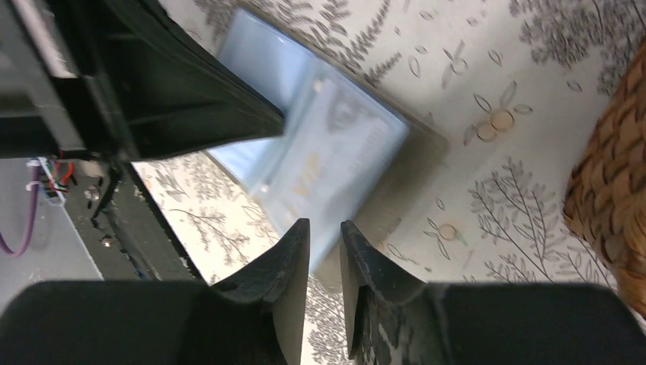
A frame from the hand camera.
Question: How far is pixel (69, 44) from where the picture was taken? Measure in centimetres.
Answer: 12.8 cm

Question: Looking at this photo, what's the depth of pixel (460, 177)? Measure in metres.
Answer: 0.159 m

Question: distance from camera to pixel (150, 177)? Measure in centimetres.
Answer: 27.9 cm

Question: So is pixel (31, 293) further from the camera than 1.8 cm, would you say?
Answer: Yes

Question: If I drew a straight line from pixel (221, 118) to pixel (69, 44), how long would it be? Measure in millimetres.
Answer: 70 mm

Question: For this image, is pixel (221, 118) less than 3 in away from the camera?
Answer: No

